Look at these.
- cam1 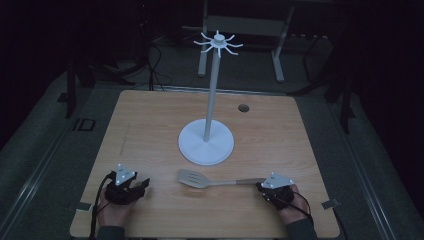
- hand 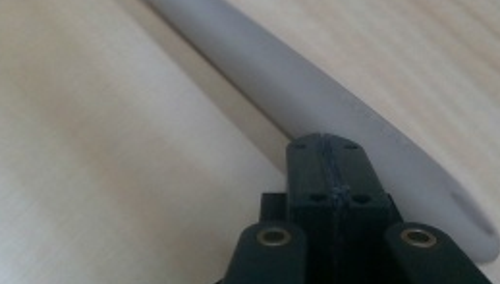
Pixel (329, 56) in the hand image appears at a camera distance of 13.7 centimetres.
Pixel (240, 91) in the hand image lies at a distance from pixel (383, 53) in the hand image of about 5.3 centimetres.
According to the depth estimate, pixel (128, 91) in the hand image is 12.2 centimetres from the camera.
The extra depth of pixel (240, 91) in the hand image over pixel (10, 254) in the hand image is 2.6 centimetres.
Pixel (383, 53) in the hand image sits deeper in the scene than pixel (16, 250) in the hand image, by 4.1 centimetres.
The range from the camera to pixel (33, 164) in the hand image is 11.0 centimetres.
